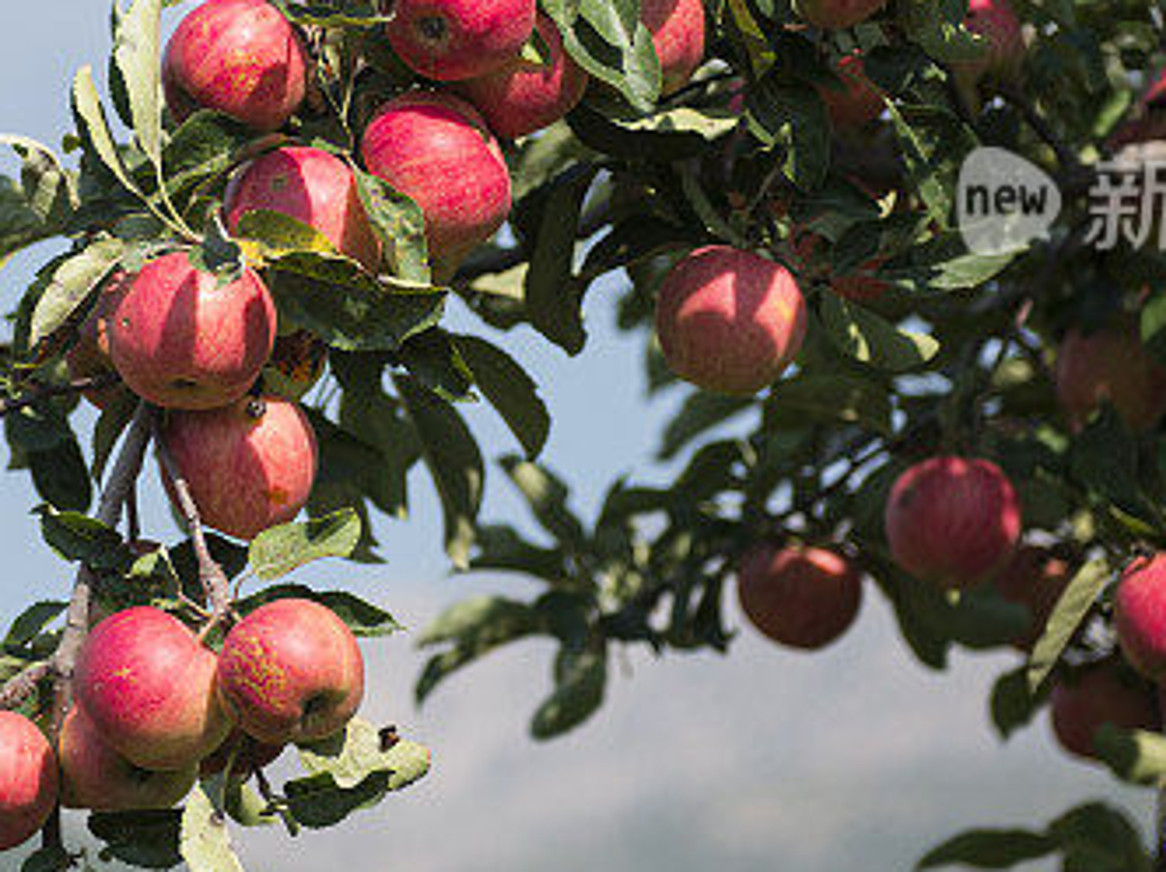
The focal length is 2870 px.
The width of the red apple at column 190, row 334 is 0.07 metres.
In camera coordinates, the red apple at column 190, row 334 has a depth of 1.22 metres.
